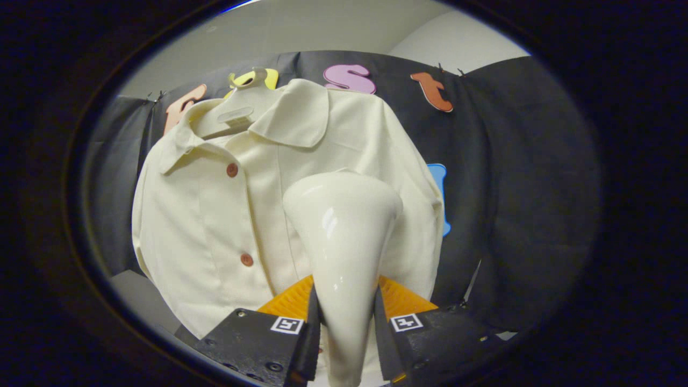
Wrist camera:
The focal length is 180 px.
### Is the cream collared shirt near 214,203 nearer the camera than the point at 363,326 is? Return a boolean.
False

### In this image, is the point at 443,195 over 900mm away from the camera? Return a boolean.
False

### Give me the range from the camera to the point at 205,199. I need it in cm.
12.8cm

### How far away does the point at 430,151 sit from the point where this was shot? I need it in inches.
21.5in

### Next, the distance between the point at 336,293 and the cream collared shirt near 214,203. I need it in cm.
13.6cm

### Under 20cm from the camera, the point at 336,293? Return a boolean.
True

